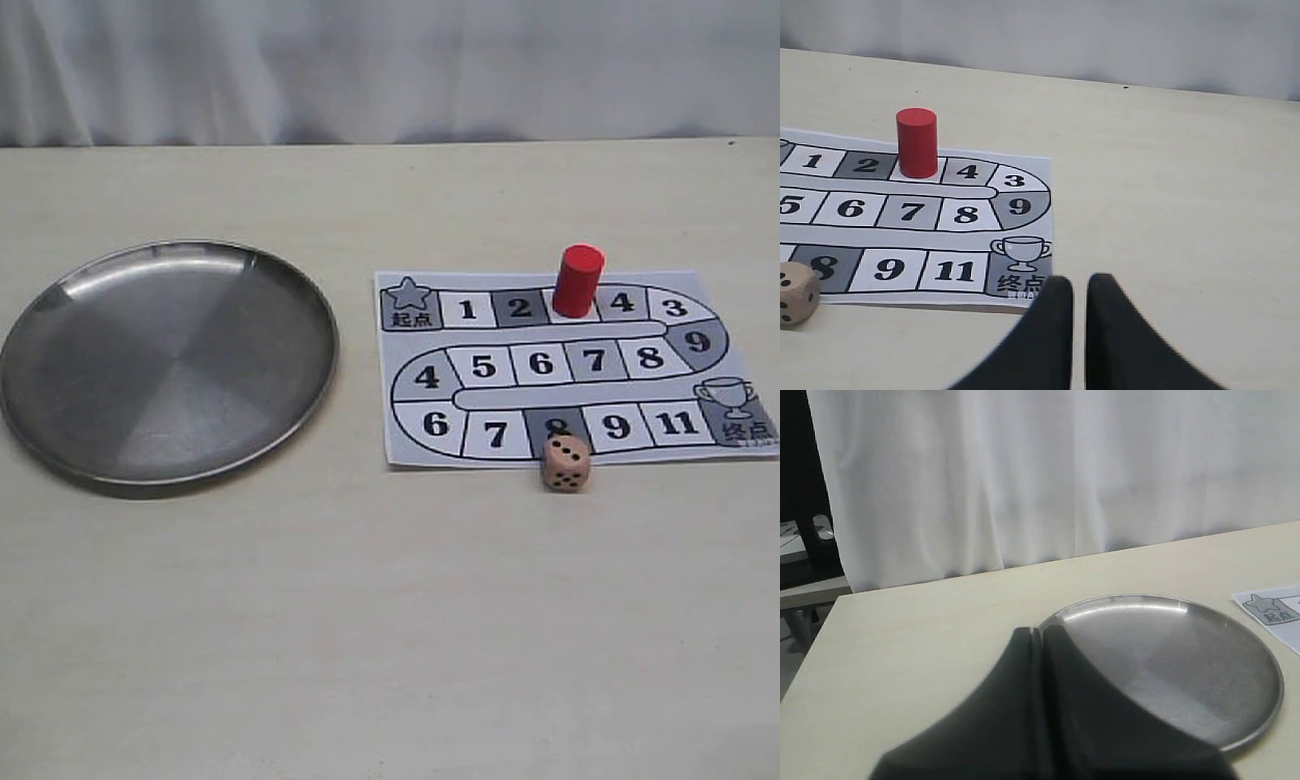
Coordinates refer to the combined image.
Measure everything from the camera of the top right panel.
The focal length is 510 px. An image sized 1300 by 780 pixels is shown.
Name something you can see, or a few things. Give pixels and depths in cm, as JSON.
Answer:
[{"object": "die", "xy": [786, 294], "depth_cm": 31.7}]

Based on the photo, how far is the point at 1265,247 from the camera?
0.445 meters

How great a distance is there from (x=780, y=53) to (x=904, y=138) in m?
0.323

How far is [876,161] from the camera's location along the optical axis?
48.8cm

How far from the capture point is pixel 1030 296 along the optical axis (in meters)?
0.369

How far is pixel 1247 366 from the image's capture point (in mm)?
337

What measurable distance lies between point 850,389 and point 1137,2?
0.552 meters

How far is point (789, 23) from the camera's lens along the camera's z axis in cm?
67.4

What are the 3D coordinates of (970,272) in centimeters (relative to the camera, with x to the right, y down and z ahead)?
(-5.1, 5.8, 38.1)

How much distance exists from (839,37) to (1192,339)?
581 millimetres

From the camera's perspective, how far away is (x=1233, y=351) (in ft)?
1.137

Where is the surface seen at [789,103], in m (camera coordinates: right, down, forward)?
(-0.267, -0.098, 0.562)

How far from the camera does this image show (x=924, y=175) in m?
0.474

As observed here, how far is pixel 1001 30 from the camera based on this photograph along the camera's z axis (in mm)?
672

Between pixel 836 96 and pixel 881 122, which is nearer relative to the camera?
pixel 881 122

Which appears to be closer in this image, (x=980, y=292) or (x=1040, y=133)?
(x=980, y=292)

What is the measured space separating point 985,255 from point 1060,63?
0.383 metres

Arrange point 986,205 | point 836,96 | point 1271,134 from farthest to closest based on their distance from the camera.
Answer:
point 1271,134 > point 836,96 > point 986,205
